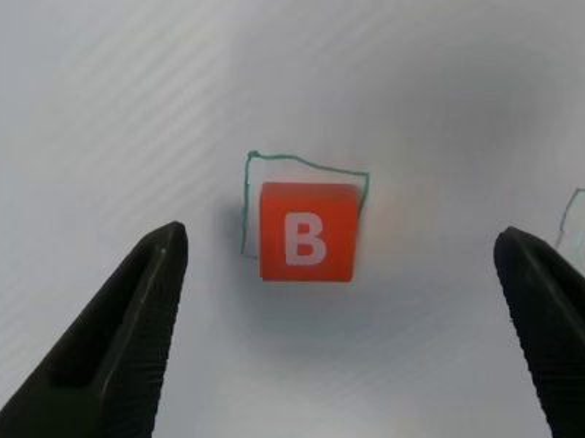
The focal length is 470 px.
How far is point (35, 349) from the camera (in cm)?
18.2
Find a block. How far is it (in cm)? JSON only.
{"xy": [307, 209], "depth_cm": 14.4}
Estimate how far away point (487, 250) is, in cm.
16.6
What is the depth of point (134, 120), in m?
0.146
